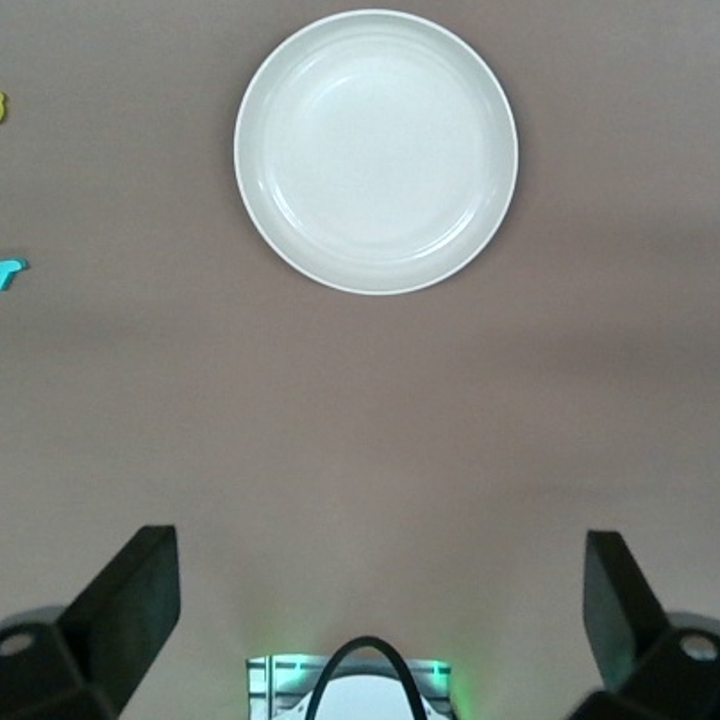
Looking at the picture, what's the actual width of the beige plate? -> 19.8 centimetres
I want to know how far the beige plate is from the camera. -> 50.0 centimetres
